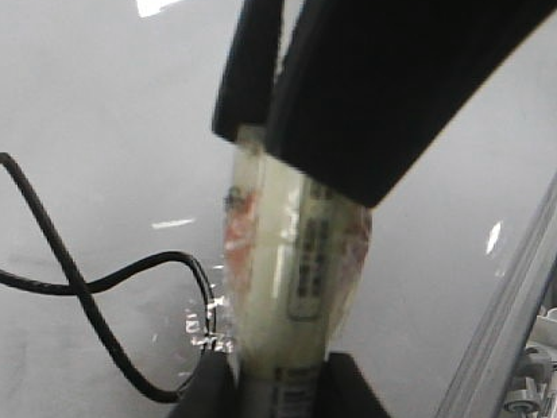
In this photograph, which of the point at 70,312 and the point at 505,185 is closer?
the point at 70,312

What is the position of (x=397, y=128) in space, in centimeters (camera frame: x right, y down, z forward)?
(1.6, -1.1, 9.0)

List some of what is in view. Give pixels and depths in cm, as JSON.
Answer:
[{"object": "marker barrel", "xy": [285, 321], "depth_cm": 10.0}]

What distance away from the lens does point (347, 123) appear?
0.089 meters

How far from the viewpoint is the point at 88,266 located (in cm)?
18.8

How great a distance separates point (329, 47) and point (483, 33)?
18 mm

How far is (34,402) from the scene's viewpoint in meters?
0.160

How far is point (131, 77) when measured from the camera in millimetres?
239

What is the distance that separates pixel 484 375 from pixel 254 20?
0.636 ft

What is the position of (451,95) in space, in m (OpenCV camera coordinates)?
(0.022, -0.015, 0.085)

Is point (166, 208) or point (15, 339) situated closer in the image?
point (15, 339)

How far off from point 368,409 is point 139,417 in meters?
0.097

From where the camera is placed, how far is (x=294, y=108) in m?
0.089

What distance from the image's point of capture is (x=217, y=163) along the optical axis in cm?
23.9

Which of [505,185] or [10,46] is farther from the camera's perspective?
[505,185]

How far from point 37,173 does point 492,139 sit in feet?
0.847

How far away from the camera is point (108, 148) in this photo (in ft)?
0.708

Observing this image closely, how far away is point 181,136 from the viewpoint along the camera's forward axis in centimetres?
23.7
